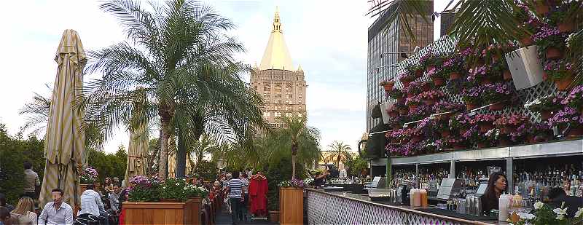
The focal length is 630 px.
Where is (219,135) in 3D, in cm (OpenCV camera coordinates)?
(-187, 61, 1645)

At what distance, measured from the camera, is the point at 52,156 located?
37.4 feet

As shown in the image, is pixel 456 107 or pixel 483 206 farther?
pixel 456 107

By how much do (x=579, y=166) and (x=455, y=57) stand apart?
4.77 meters

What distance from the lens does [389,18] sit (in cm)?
390

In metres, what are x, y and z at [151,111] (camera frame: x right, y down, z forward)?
(-3.28, -0.02, 14.81)

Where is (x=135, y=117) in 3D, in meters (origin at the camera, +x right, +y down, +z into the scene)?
(-3.59, 0.12, 14.60)

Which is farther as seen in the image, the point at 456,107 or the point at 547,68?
the point at 456,107

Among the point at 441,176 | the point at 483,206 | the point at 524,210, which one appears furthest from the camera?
the point at 441,176

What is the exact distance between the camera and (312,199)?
53.9ft

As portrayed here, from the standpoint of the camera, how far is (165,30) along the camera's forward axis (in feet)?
50.6

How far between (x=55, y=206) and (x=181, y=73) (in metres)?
5.87

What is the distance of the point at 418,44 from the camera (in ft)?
13.6

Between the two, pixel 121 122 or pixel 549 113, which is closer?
pixel 549 113

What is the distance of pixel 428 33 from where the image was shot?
5410 mm

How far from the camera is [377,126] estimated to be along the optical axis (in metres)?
18.1

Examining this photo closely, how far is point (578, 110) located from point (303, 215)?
10.9 meters

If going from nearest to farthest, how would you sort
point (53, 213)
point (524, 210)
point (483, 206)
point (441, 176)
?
point (524, 210) < point (483, 206) < point (53, 213) < point (441, 176)

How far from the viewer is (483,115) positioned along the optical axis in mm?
11539

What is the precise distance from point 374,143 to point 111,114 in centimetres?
744

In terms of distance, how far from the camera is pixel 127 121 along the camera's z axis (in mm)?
14672

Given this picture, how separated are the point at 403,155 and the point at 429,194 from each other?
14.8ft

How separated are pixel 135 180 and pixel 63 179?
2339 millimetres
